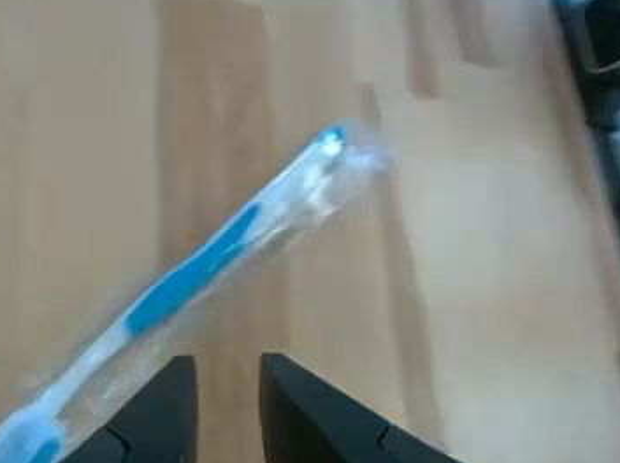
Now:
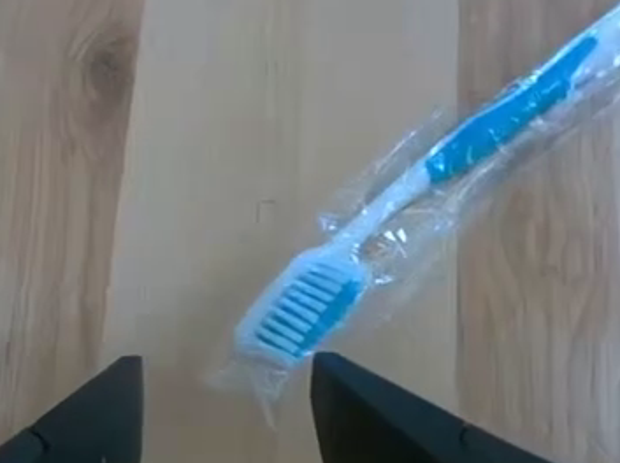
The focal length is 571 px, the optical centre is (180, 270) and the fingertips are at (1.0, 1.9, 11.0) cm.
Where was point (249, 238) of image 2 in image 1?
out of view
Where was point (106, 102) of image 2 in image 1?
out of view
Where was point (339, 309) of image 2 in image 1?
out of view
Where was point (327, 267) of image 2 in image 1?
[32, 428]
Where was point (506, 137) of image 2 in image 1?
[193, 292]
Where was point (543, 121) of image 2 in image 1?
[223, 276]
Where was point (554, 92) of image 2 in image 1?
[228, 253]
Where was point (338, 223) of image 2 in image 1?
[48, 381]
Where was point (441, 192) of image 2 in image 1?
[142, 341]
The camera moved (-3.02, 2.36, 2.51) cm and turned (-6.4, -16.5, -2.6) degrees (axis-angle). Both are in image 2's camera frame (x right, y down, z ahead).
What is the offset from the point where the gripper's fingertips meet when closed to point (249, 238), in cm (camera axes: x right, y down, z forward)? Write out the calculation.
Match in image 1: out of view, so can't triangulate
Depth by eye ≈ 14.2 cm
Right of the camera = (x - centre x) * depth / focal length = (249 - 180) * 14.2 / 571 = 1.7 cm
Down from the camera = (y - centre y) * depth / focal length = (238 - 270) * 14.2 / 571 = -0.8 cm
From the fingertips = (right, down, depth) - fingertips = (1.7, -0.8, 14.2) - (1.0, 1.9, 11.0) = (0.7, -2.7, 3.2) cm
Is that point where the fingertips would close? no
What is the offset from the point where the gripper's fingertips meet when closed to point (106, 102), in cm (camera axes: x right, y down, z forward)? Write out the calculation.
Match in image 1: out of view, so can't triangulate
Depth by eye ≈ 14.5 cm
Right of the camera = (x - centre x) * depth / focal length = (106 - 180) * 14.5 / 571 = -1.9 cm
Down from the camera = (y - centre y) * depth / focal length = (102 - 270) * 14.5 / 571 = -4.3 cm
From the fingertips = (right, down, depth) - fingertips = (-1.9, -4.3, 14.5) - (1.0, 1.9, 11.0) = (-2.9, -6.2, 3.5) cm
Is that point where the fingertips would close? no
